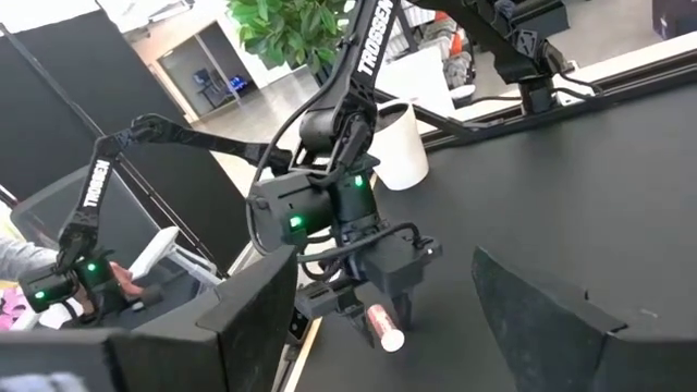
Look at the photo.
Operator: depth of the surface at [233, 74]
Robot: 4803 mm or so.
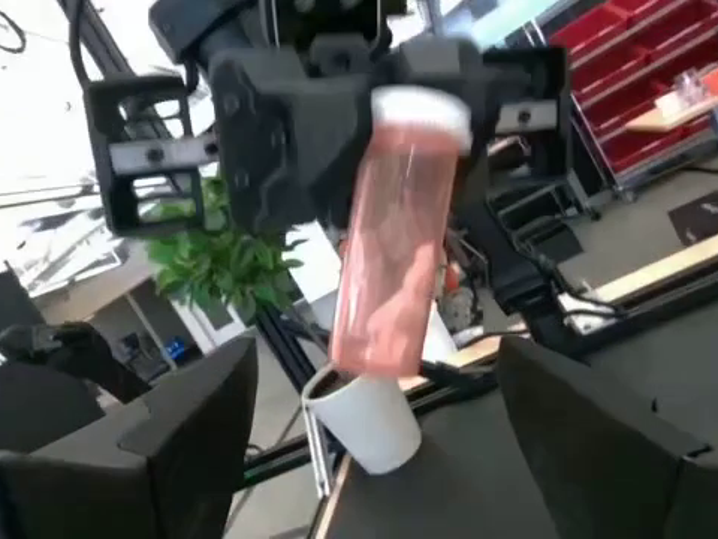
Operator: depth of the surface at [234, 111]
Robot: 158 mm or so.
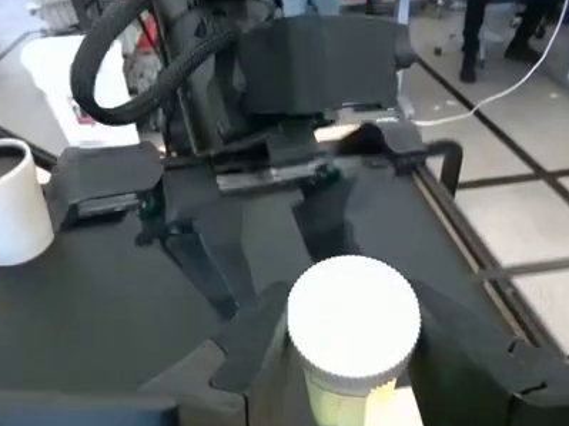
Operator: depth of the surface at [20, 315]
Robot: 575 mm or so.
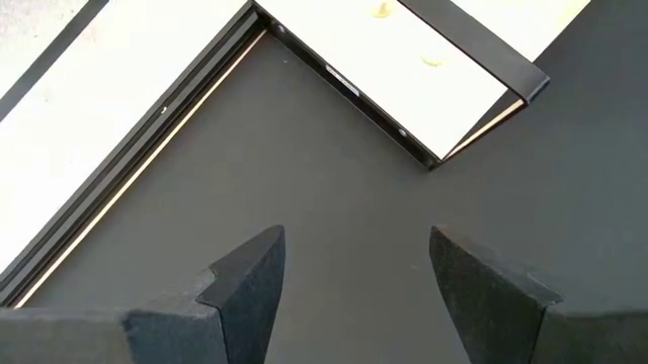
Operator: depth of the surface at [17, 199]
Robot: 318 mm or so.
